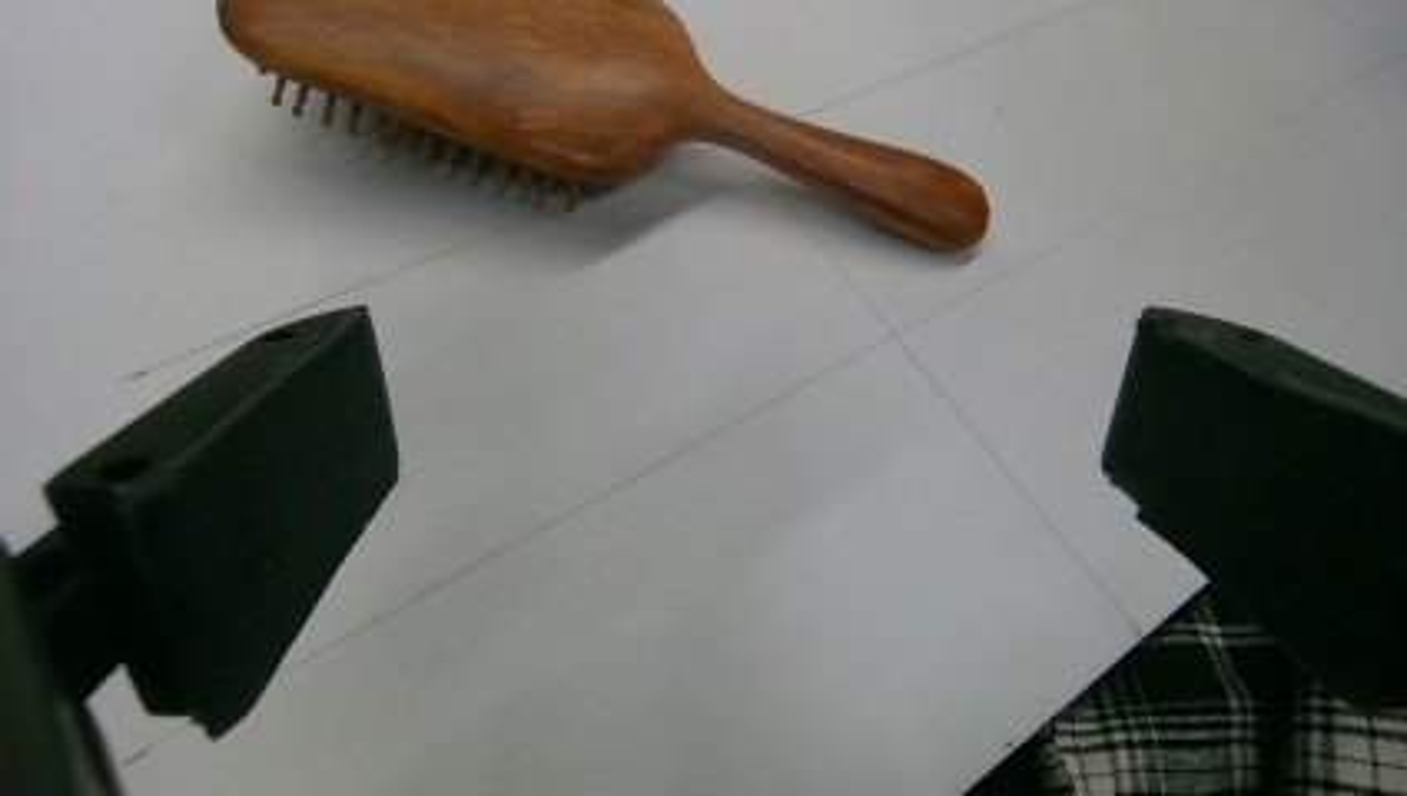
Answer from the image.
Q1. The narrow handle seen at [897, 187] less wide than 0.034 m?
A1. Yes

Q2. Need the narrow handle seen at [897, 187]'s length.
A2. 0.101 m

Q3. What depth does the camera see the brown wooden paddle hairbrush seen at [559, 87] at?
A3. 0.205 m

